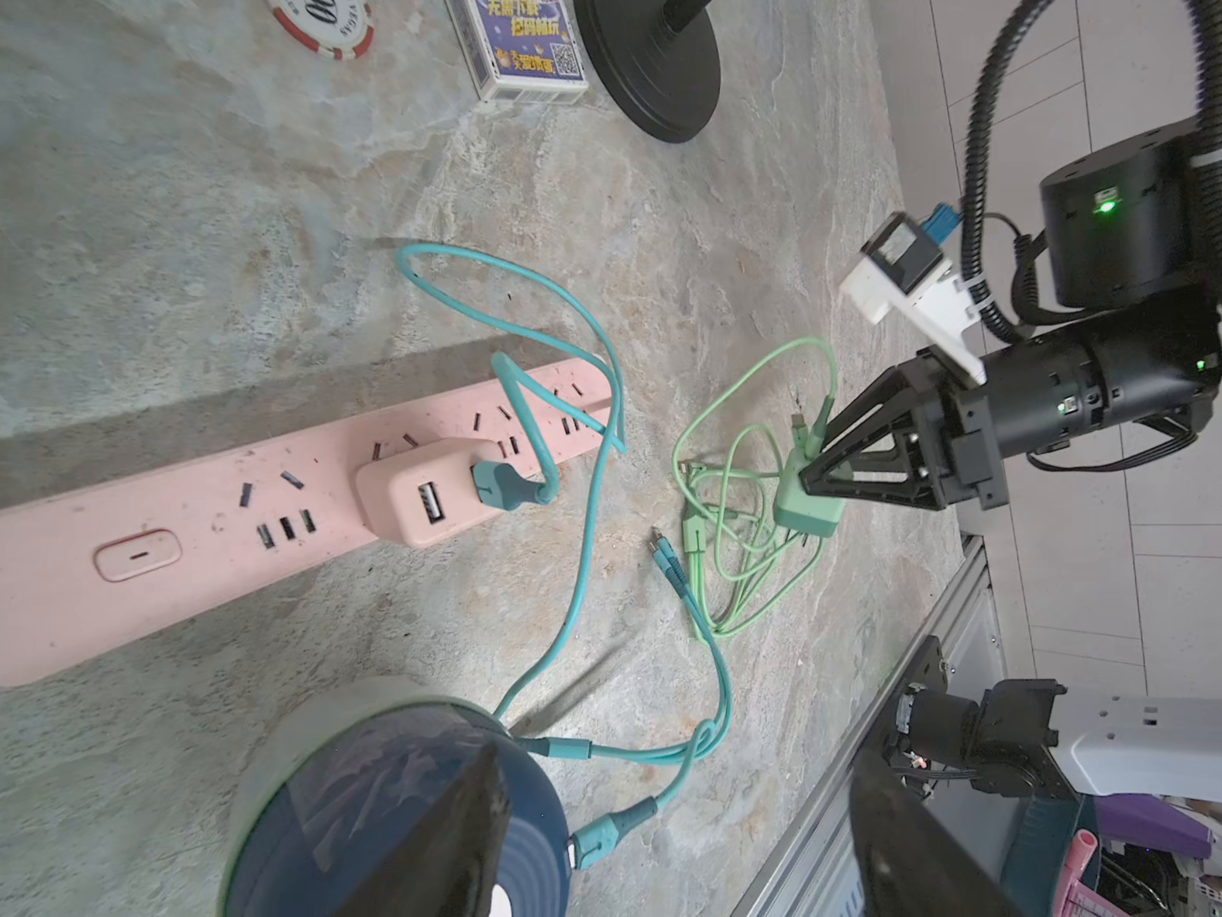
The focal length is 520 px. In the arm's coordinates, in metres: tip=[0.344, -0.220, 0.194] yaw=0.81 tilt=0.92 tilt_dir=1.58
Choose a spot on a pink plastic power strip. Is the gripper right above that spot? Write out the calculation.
Pink plastic power strip: at (89, 566)
Where the gripper would land: (393, 639)
Gap right in the image ≈ -0.088 m
Gap up in the image ≈ 0.033 m
Image right, in the arm's axes = (cos(yaw), sin(yaw)) = (cos(0.81), sin(0.81)) = (0.689, 0.724)
Image up, in the arm's axes = (-sin(yaw), cos(yaw)) = (-0.724, 0.689)
Move = gap right · image right + gap up · image up = -0.088 · (0.689, 0.724) + 0.033 · (-0.724, 0.689) = (-0.085, -0.041) m
Goal = tip + move = (0.344, -0.220) + (-0.085, -0.041) = (0.259, -0.261) m
Length of the move = √((-0.085)² + (-0.041)²) = 0.094 m
Lined up (within 0.02 m)? 0.094 ≥ 0.02, so no
